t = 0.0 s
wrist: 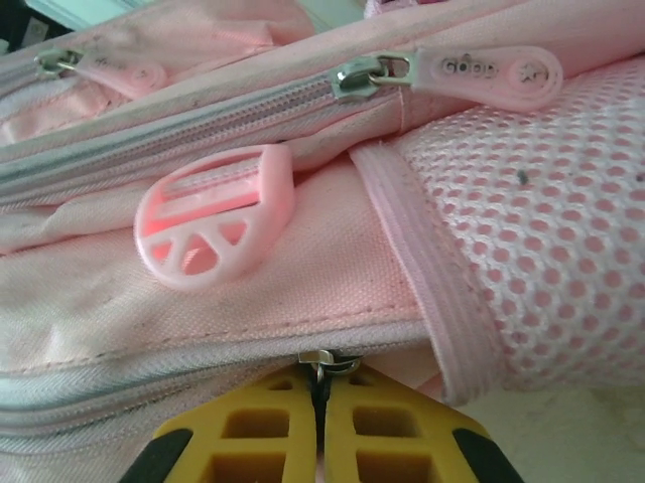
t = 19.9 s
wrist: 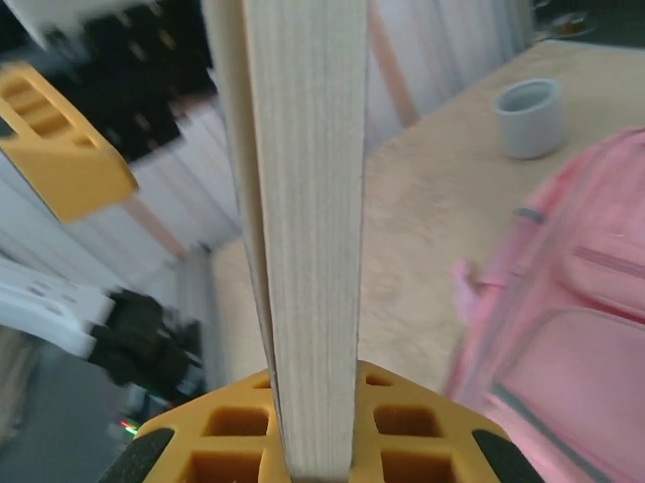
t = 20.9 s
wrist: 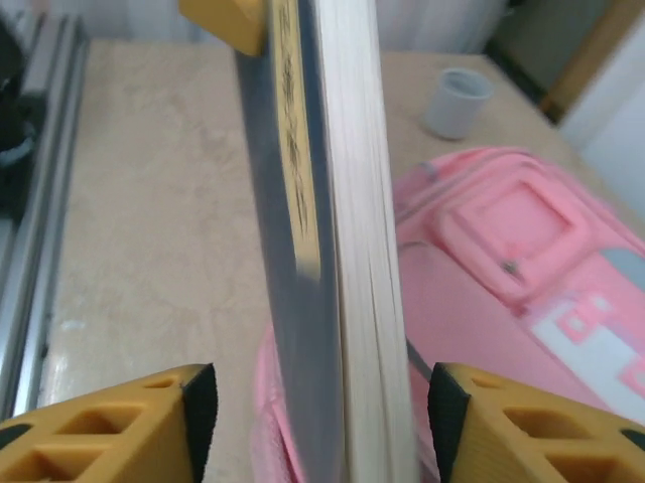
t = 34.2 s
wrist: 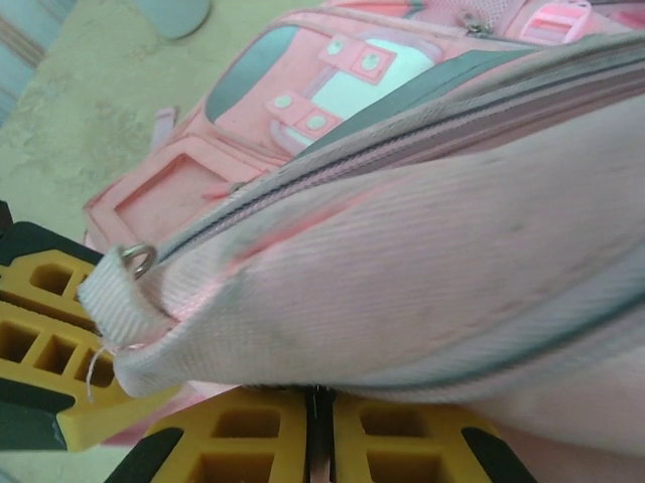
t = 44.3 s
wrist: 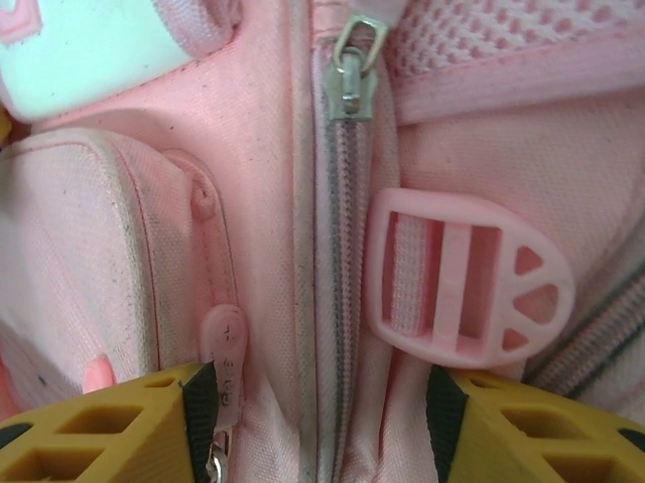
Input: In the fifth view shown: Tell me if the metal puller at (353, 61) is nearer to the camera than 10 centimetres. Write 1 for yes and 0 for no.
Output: 1
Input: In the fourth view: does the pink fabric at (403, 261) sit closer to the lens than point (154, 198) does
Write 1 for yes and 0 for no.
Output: 1
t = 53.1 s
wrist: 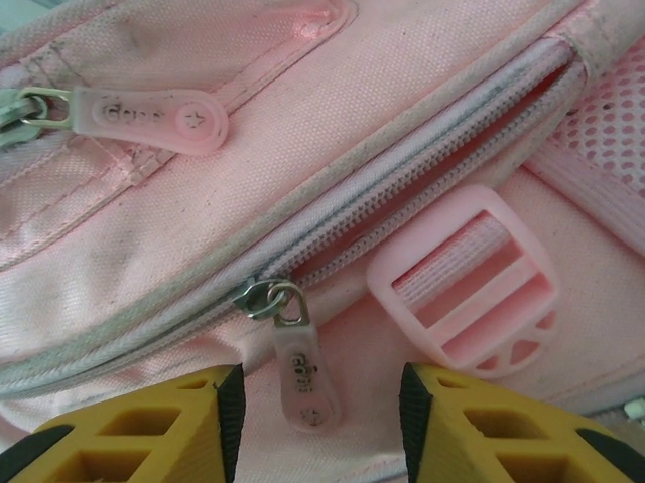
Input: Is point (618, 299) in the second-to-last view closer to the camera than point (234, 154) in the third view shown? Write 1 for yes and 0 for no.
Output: 1
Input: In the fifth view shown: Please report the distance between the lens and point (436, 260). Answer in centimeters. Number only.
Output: 7.8
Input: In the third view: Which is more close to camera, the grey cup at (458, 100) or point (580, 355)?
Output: point (580, 355)
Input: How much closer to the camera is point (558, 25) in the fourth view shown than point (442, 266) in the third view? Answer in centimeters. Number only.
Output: 10.3
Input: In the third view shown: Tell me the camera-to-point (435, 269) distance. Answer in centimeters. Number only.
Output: 34.4
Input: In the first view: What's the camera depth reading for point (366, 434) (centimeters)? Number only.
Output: 7.2
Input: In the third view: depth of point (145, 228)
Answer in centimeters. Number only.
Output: 38.9
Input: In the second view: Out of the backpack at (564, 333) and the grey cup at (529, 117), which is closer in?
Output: backpack
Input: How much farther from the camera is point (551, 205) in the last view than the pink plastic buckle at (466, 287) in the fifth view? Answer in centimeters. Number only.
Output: 2.4
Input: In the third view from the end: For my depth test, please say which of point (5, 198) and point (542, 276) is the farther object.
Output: point (5, 198)
